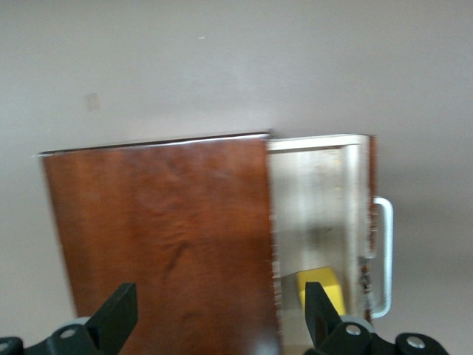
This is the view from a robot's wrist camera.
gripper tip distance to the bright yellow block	25.9 cm
